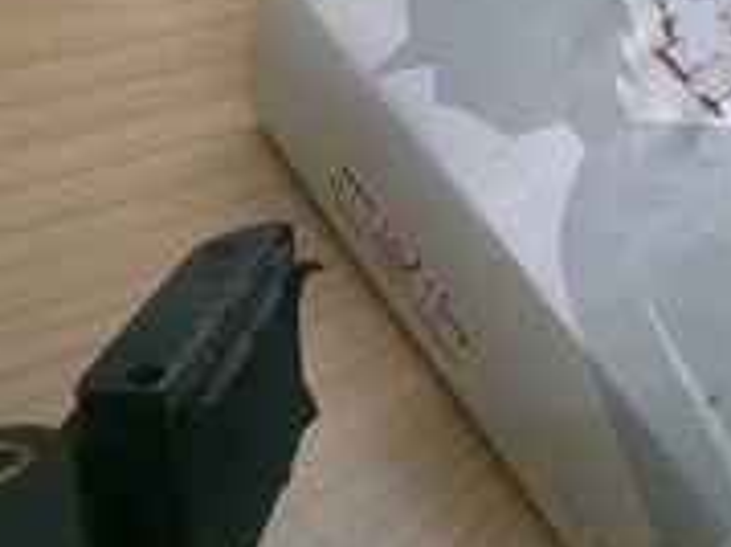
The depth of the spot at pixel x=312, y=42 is 15cm.
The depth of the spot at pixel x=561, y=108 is 14cm.
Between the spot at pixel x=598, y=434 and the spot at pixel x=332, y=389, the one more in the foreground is the spot at pixel x=598, y=434.
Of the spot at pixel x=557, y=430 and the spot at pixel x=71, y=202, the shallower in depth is the spot at pixel x=557, y=430.
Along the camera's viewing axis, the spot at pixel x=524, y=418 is 13cm out.
